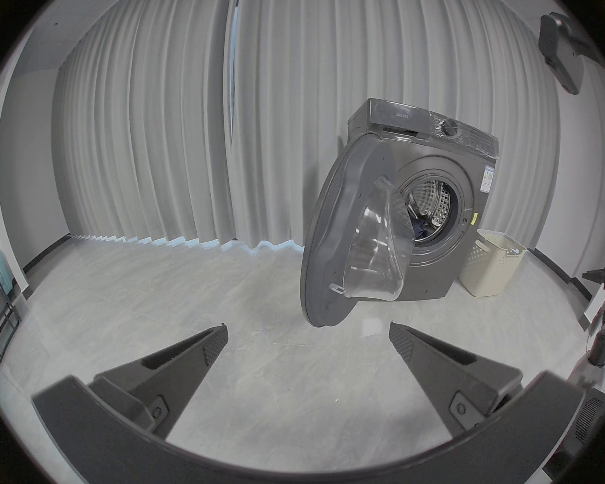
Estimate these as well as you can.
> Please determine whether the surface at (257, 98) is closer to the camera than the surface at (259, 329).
No
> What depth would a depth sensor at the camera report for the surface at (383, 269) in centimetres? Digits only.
26.9
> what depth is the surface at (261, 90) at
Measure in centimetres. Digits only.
79.2
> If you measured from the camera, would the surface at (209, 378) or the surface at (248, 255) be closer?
surface at (209, 378)
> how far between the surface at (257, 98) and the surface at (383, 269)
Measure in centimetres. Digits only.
114.3
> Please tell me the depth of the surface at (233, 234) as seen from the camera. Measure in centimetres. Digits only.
130.1
